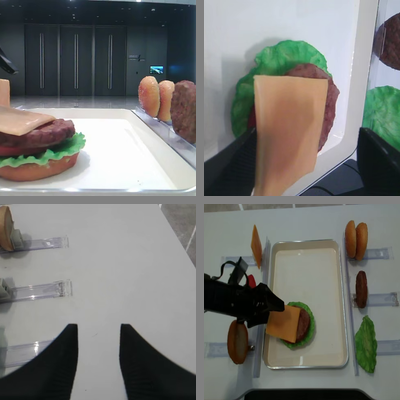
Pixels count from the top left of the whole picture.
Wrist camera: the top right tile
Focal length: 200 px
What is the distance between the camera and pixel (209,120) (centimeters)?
15.9 centimeters from the camera.
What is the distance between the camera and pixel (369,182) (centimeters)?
10.3 centimeters from the camera.
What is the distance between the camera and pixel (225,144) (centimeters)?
17.3 centimeters from the camera.
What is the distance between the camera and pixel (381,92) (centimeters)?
32.7 centimeters from the camera.
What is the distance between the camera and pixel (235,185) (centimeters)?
8.2 centimeters from the camera.
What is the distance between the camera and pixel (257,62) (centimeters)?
15.0 centimeters from the camera.
